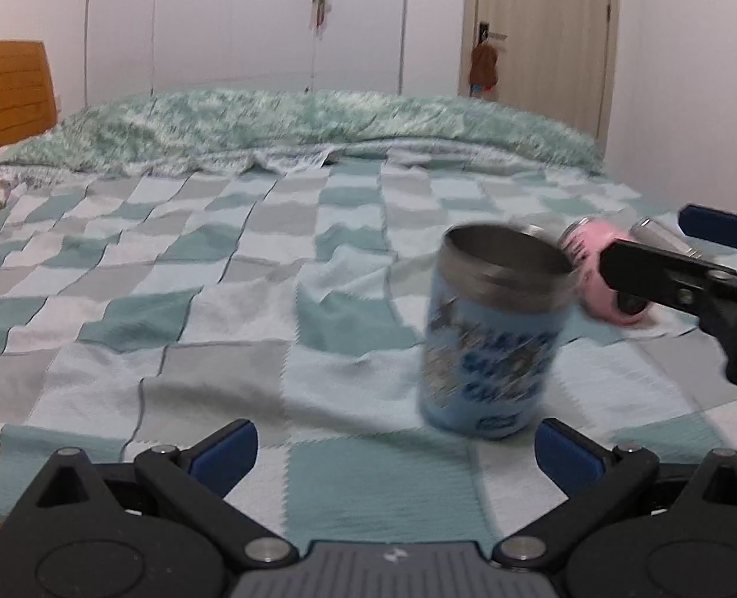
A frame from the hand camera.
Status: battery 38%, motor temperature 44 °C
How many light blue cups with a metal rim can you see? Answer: One
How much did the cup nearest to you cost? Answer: Can't tell from the photo
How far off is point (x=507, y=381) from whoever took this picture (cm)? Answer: about 22.2 centimeters
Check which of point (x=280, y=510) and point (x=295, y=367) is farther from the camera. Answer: point (x=295, y=367)
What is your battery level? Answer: 38%
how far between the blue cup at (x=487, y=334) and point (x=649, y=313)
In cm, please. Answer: about 29.5 centimeters
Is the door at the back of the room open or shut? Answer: The door looks shut.
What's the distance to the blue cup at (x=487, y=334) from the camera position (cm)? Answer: about 21.3 centimeters
